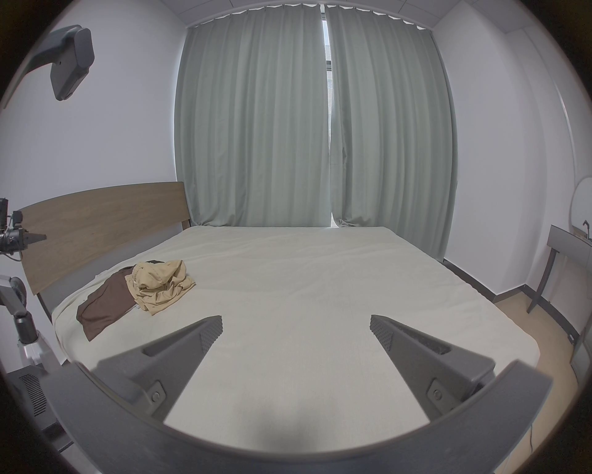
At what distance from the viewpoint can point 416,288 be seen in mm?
531

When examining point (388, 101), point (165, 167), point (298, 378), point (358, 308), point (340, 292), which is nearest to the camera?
point (298, 378)

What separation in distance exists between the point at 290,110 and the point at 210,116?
2.492 ft

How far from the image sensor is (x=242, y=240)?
110.3cm

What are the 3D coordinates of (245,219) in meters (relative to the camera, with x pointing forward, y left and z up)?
(1.503, 0.483, 0.170)

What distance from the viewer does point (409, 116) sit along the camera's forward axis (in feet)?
3.400

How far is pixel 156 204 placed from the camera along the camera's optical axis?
1.060 meters

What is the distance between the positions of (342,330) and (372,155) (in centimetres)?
136.7

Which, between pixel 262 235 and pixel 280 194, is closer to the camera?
pixel 262 235

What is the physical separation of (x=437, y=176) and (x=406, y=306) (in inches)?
58.44

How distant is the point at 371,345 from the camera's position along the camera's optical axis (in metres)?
0.332

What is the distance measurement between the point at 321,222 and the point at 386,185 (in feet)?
2.324

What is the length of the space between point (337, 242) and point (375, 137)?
97.5cm

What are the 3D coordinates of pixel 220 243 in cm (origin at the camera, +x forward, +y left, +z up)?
(105.4, 52.5, -3.8)

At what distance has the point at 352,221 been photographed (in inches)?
56.08

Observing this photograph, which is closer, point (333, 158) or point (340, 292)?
point (340, 292)

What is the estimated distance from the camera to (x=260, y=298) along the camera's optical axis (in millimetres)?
529

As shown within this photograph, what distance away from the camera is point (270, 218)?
1.495 meters

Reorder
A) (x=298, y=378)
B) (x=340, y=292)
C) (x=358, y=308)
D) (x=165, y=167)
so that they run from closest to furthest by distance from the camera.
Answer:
(x=298, y=378)
(x=358, y=308)
(x=340, y=292)
(x=165, y=167)

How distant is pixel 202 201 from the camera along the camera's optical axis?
1.442 metres

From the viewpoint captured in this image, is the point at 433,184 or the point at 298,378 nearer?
the point at 298,378

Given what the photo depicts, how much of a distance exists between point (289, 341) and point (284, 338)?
0.060 ft

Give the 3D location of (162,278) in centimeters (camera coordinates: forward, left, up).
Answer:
(47.1, 48.6, -14.8)
